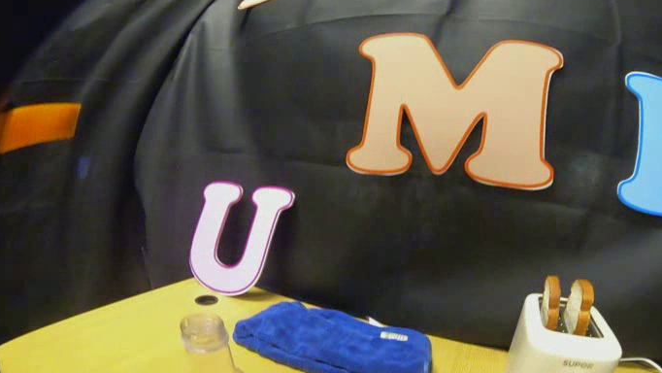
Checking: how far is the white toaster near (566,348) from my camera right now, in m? 0.202 metres.
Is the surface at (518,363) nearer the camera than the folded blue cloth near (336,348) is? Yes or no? Yes.
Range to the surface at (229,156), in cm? 75.8 centimetres.
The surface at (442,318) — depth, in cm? 52.3 centimetres.
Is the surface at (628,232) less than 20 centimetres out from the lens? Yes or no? No.
